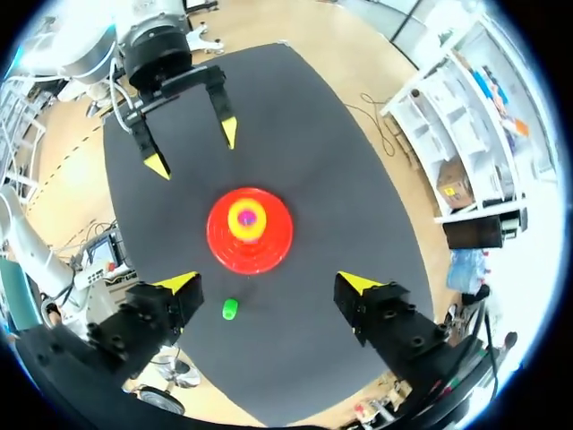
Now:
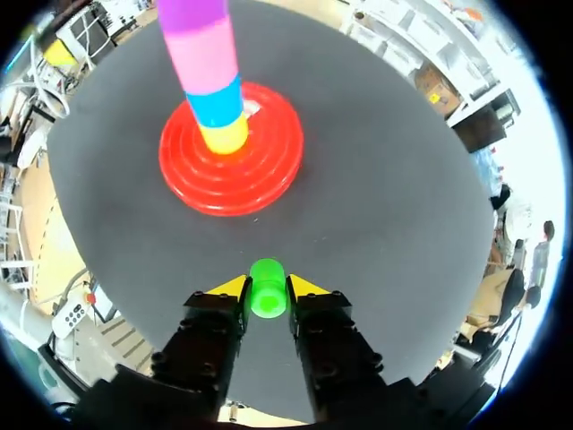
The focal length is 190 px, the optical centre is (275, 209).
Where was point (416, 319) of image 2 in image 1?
[323, 363]
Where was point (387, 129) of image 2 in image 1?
[353, 250]
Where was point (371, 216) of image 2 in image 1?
[313, 298]
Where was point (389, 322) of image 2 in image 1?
[302, 356]
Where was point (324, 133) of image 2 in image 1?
[308, 245]
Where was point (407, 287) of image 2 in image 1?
[321, 342]
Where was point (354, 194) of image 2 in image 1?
[308, 284]
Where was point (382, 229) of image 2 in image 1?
[317, 307]
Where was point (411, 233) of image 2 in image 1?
[336, 315]
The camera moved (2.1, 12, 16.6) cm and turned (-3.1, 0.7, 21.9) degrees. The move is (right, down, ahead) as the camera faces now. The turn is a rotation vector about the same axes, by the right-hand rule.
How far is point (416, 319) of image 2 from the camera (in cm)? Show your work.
Same point in image 1: (323, 363)
Lens distortion: too large to triangulate
Estimated depth ≈ 20.0 cm
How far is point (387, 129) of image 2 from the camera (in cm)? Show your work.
Same point in image 1: (353, 250)
Lens distortion: too large to triangulate
Estimated depth ≈ 22.8 cm
